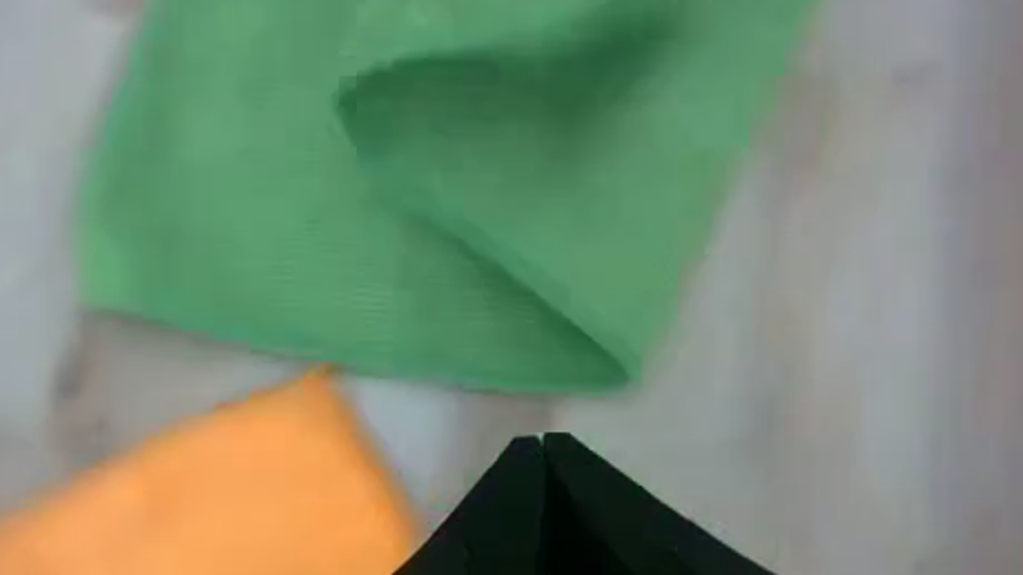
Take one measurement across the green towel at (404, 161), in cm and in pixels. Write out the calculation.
True size: about 18.0 cm
Edges: (92, 161), (736, 161)
Size in the image = 736 - 92 = 644 px
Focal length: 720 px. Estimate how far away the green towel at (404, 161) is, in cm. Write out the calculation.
Depth = focal length * true size / size in the image = 720 * 18.0 / 644 = 20.1 cm
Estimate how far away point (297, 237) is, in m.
0.196
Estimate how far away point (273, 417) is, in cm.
18.4
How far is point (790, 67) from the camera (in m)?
0.199
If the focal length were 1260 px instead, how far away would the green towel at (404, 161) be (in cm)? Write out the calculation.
Depth = focal length * true size / size in the image = 1260 * 18.0 / 644 = 35.2 cm
